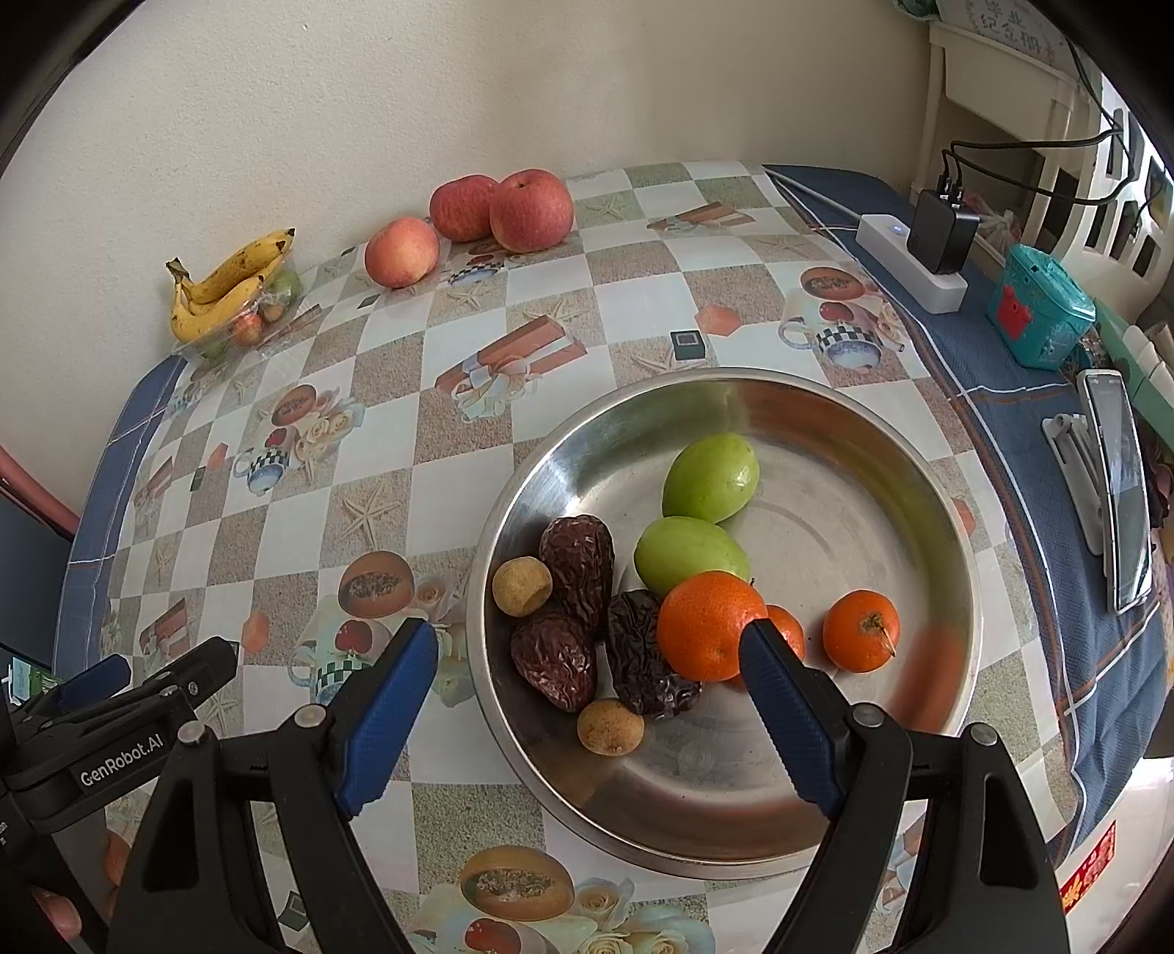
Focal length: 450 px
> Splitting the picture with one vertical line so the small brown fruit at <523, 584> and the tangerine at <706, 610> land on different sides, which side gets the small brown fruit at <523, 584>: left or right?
left
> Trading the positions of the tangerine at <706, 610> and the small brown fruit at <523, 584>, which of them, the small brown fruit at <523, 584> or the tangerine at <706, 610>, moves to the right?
the small brown fruit
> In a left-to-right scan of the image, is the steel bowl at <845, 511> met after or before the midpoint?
after
